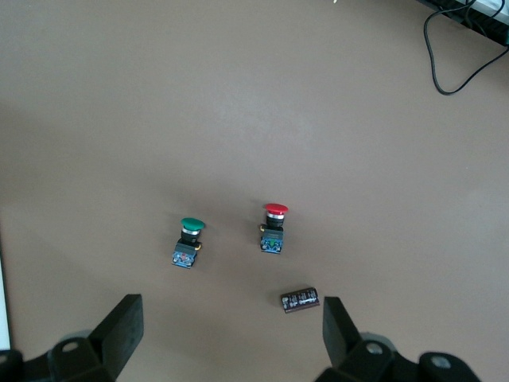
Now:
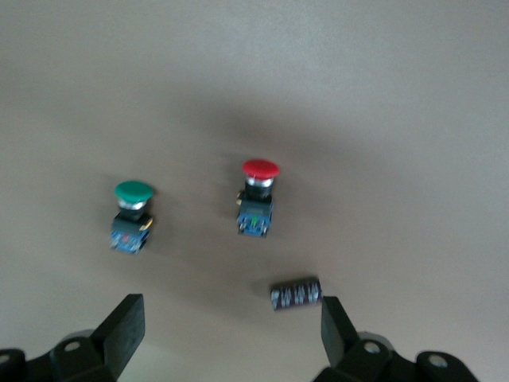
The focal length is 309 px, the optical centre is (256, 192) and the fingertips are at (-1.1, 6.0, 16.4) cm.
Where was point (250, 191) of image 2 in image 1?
[270, 222]
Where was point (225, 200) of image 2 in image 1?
[251, 231]
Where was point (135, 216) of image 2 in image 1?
[193, 240]
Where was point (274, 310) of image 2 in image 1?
[285, 310]
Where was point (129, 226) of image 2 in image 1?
[187, 247]
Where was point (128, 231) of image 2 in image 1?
[185, 252]
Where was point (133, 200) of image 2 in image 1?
[192, 229]
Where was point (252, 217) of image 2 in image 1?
[271, 240]
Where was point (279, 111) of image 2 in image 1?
[287, 174]
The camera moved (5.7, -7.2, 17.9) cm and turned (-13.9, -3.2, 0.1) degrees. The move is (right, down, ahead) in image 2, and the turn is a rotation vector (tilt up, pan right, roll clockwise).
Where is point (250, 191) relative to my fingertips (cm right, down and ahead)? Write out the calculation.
In image 1: (270, 222)
Lens distortion: small
Without the rotation = (270, 222) rotated by (13.9, 3.2, -0.1) degrees = (288, 147)
Parallax in y = 147 - 191 = -44 px
Pixels from centre = 147 - 192 = -45 px
Depth = (focal length * move down - pixels from centre * move ahead) / parallax = (309 * (-7.2) - (-45) * 17.9) / (-44) = (-2224.8 - (-805.5)) / (-44) = -1419.3 / (-44) = 32.3 cm
Right of the camera = (x - centre x) * depth / focal length = (250 - 256) * 32.3 / 309 = -0.6 cm
Down from the camera = (y - centre y) * depth / focal length = (191 - 192) * 32.3 / 309 = -0.1 cm
Offset = (right, down, depth) - fingertips = (-0.6, -0.1, 32.3) - (-1.1, 6.0, 16.4) = (0.5, -6.1, 15.9) cm
Would closing now pinch that exact spot? no
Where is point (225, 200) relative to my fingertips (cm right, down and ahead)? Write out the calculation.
In image 1: (251, 231)
Lens distortion: small
Without the rotation = (251, 231) rotated by (13.9, 3.2, -0.1) degrees = (268, 156)
Parallax in y = 156 - 200 = -44 px
Pixels from centre = 156 - 192 = -36 px
Depth = (focal length * move down - pixels from centre * move ahead) / parallax = (309 * (-7.2) - (-36) * 17.9) / (-44) = (-2224.8 - (-644.4)) / (-44) = -1580.4 / (-44) = 35.9 cm
Right of the camera = (x - centre x) * depth / focal length = (225 - 256) * 35.9 / 309 = -3.6 cm
Down from the camera = (y - centre y) * depth / focal length = (200 - 192) * 35.9 / 309 = 0.9 cm
Offset = (right, down, depth) - fingertips = (-3.6, 0.9, 35.9) - (-1.1, 6.0, 16.4) = (-2.5, -5.1, 19.5) cm
Would closing now pinch that exact spot? no
